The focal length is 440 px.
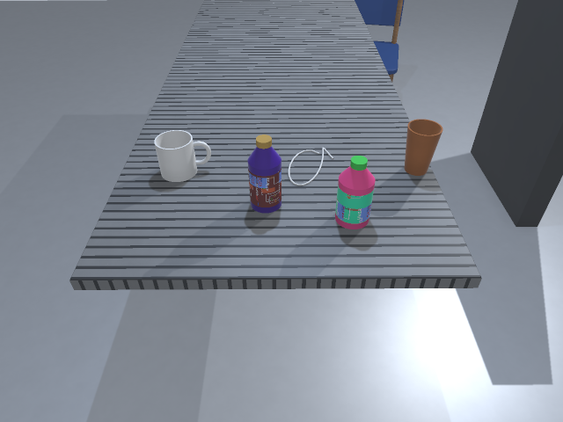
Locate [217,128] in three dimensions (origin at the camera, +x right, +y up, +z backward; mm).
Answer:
(-169, 218, -1174)

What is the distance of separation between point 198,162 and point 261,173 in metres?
0.228

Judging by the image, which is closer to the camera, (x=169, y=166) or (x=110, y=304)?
(x=169, y=166)

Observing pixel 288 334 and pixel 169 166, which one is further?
pixel 288 334

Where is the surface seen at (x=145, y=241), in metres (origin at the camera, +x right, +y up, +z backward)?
(-0.260, -0.058, -0.846)

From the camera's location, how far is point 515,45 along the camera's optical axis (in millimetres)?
2029

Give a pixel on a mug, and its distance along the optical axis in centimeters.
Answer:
(180, 157), 95.5 centimeters

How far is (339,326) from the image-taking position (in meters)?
1.625

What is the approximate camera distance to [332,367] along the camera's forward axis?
1.499 metres

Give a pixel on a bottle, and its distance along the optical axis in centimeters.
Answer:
(354, 194), 81.3 centimeters

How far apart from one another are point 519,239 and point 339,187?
4.907 ft

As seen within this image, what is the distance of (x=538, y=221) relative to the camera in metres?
2.008

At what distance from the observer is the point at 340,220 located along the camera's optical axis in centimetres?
86.7

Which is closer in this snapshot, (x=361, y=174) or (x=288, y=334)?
(x=361, y=174)

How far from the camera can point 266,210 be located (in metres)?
0.902

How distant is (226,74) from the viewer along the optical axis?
1447mm

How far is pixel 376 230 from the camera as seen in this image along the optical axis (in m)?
0.864

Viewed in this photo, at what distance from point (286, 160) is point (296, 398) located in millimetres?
808

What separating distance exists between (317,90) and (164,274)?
811mm
